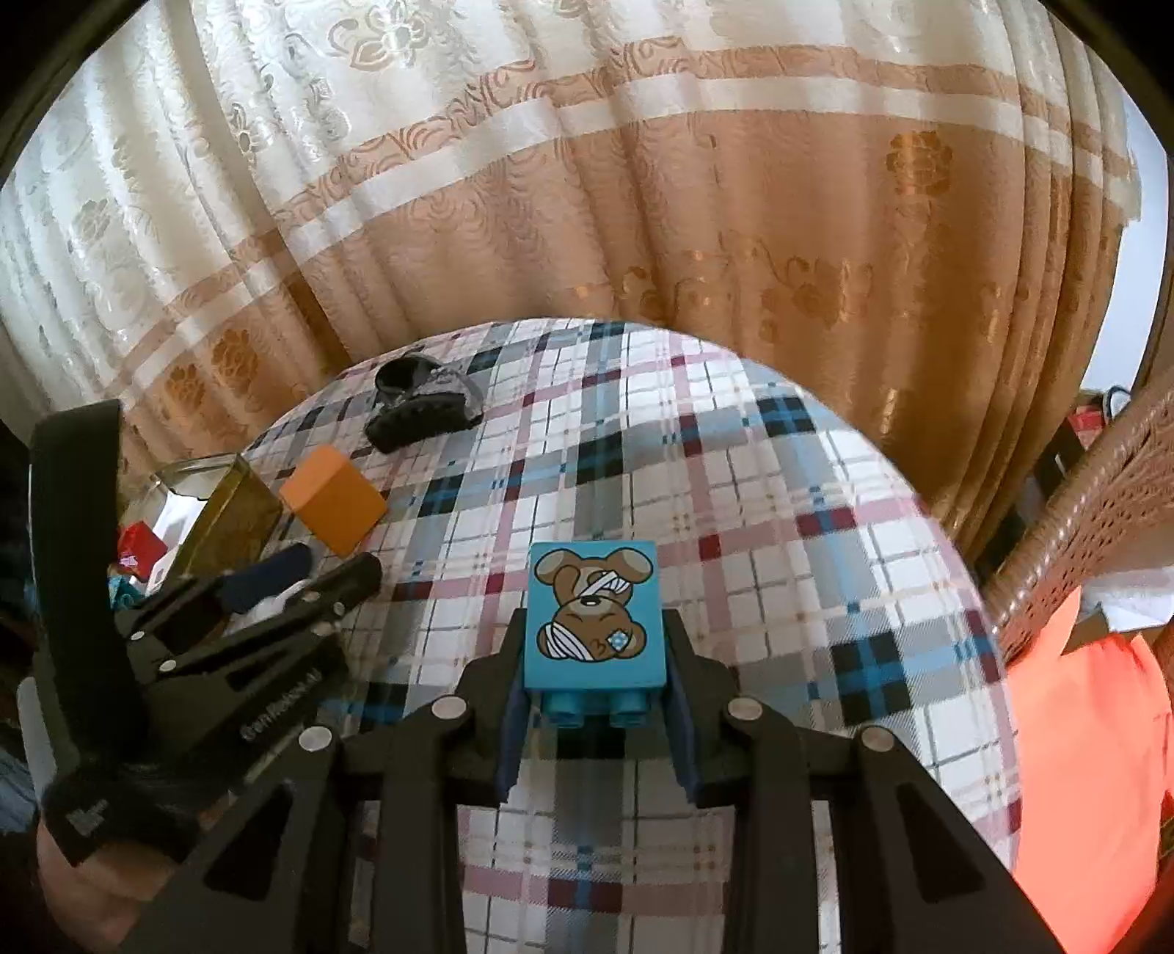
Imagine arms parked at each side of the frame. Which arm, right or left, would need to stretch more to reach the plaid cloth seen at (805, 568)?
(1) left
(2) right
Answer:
(1) left
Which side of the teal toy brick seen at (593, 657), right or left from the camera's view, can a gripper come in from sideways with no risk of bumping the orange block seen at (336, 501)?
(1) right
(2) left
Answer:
(1) right
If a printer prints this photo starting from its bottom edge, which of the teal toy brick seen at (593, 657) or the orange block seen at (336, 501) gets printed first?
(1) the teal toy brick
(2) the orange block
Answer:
(1) the teal toy brick
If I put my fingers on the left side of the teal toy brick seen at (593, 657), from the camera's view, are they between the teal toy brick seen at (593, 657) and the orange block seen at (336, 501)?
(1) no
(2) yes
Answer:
(2) yes
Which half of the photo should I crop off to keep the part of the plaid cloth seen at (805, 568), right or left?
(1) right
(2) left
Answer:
(2) left
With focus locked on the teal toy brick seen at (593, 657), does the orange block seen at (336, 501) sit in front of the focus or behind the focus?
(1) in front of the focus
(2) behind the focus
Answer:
(2) behind the focus
